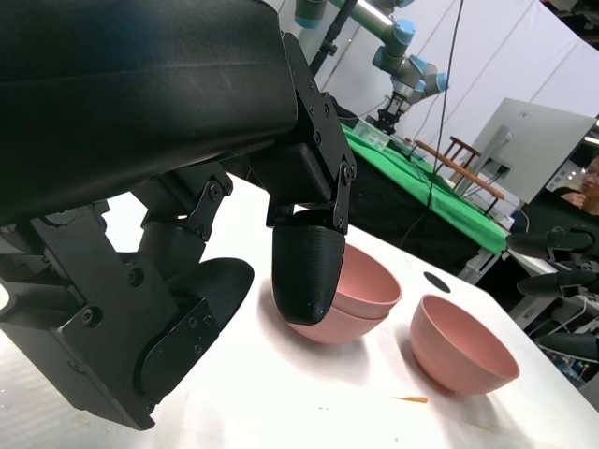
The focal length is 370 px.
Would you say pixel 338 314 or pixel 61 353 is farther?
pixel 338 314

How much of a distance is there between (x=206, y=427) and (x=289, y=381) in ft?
0.265

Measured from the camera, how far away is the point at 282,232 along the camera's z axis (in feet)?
0.467

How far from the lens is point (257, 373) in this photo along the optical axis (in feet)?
0.887

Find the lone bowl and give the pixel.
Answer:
(463, 345)

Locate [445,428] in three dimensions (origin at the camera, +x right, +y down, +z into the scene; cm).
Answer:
(12.6, 18.2, 32.7)

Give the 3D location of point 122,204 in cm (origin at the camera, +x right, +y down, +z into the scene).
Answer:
(-18.2, -2.0, 36.8)

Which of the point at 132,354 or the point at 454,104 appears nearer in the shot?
the point at 132,354

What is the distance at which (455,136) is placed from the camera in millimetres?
2261

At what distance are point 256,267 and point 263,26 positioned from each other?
1.082ft

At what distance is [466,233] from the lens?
1.109m

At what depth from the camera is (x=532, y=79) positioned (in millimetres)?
2149

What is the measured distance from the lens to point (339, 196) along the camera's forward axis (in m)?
0.141

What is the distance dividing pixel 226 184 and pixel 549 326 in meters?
1.600

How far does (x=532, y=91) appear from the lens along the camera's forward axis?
2.176m

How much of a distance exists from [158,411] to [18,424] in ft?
0.210

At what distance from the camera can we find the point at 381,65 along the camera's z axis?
1331 millimetres

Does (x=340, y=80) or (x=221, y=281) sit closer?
(x=221, y=281)
